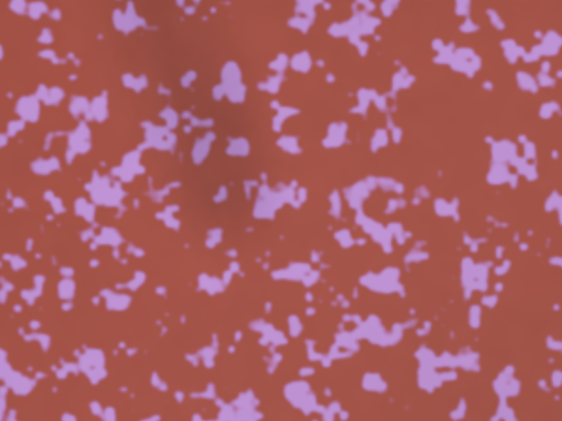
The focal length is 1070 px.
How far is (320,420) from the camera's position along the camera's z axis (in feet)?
0.727

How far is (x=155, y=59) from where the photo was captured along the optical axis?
0.721ft

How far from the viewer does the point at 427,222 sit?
8.34 inches

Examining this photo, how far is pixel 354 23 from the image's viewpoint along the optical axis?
21.0 centimetres

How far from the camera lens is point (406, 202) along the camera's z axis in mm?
212

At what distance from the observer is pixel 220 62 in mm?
217

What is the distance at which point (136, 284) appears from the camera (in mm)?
226
